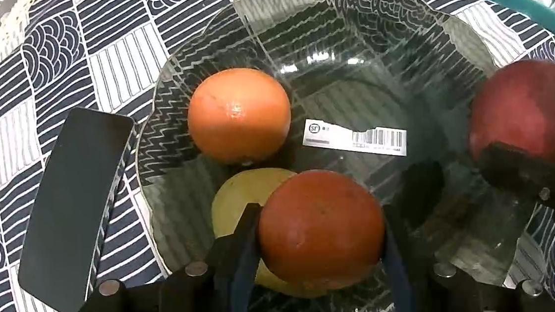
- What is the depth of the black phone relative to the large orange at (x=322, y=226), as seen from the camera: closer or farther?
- farther
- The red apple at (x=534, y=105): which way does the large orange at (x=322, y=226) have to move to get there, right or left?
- right
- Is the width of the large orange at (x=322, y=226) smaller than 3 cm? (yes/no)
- no
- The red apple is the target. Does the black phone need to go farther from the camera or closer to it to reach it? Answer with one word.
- closer
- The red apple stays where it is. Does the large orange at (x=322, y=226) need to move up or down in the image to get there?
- up
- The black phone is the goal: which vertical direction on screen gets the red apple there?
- down
